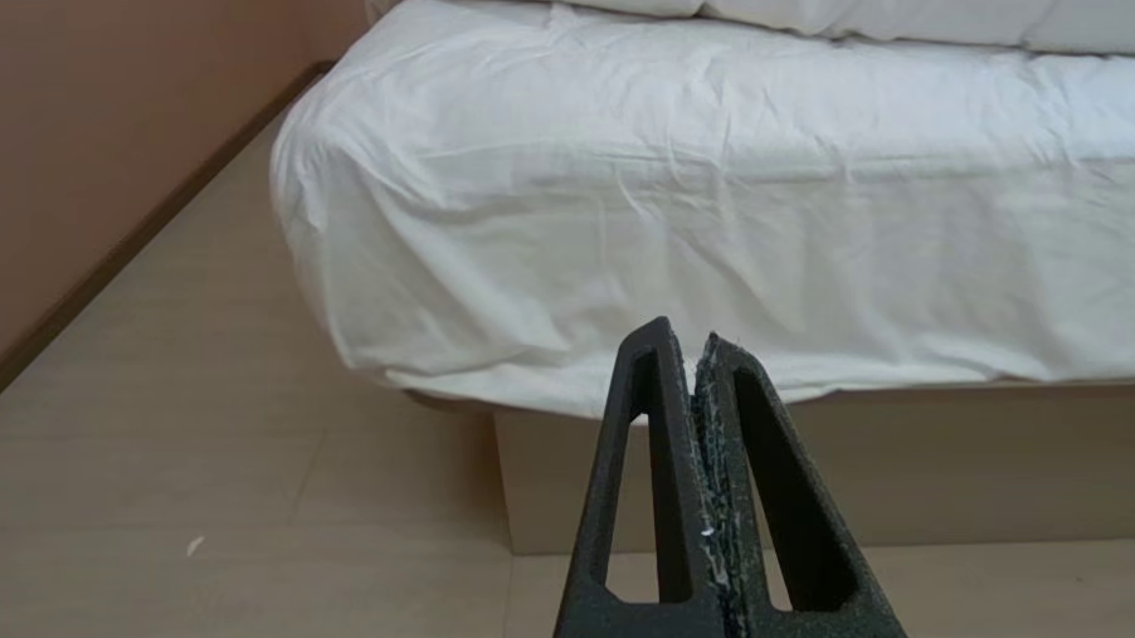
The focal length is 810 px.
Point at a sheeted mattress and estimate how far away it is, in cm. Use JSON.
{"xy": [935, 214], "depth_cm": 69.4}
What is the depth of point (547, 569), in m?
0.990
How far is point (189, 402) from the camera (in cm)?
126.8
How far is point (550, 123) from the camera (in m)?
0.690
